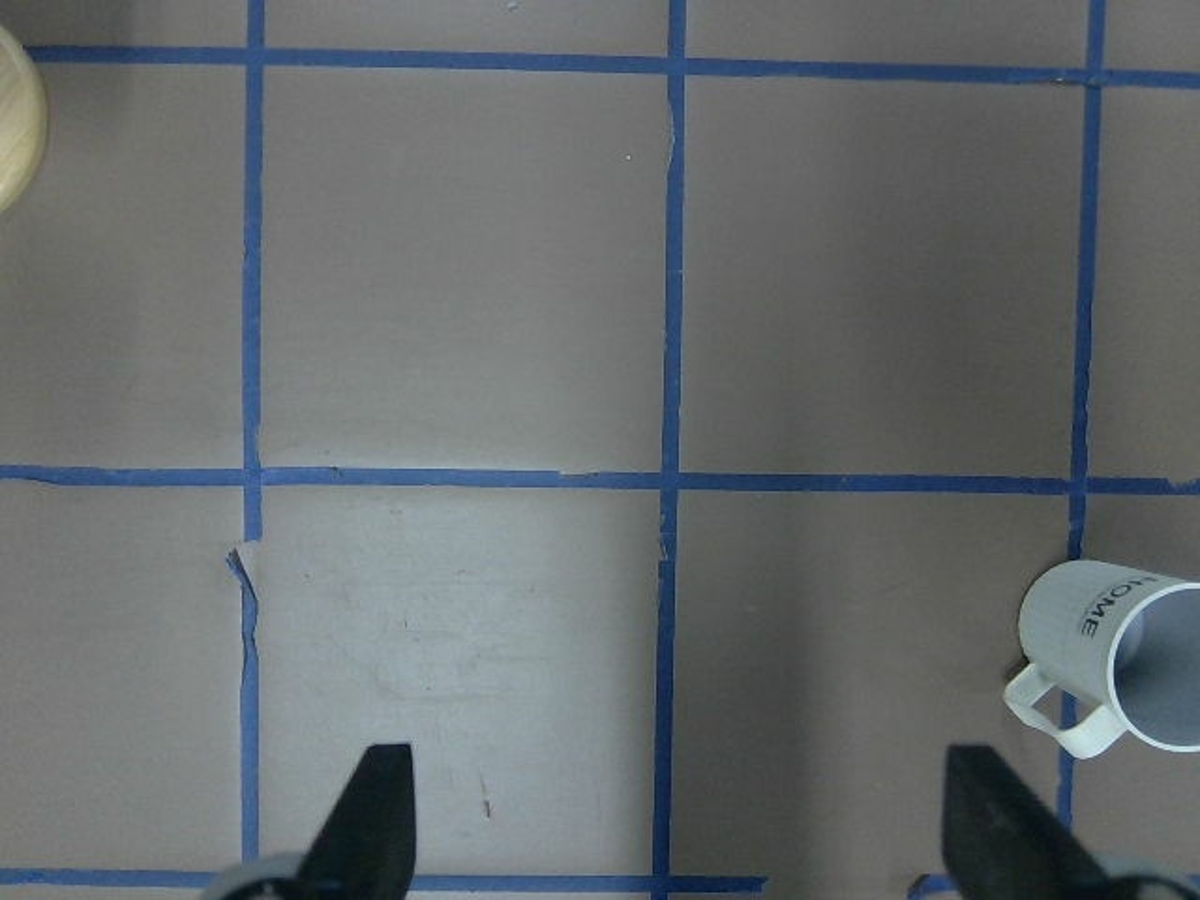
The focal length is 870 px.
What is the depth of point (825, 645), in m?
0.512
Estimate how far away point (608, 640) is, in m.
0.509
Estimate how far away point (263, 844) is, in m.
0.509
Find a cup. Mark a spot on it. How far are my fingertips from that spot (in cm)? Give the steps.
Where the fingertips would meet: pixel (672, 765), depth ~ 16.0 cm
Cup: pixel (1110, 632), depth ~ 42.1 cm
Ahead = object depth - fingertip depth = 42.1 - 16.0 = 26.1 cm
Right of the fingertips ~ 23.3 cm
Down from the fingertips ~ 3.0 cm
Straight-line distance = sqrt(ahead**2 + right**2 + down**2) = sqrt(26.1**2 + 23.3**2 + 3.0**2) = 35.1 cm
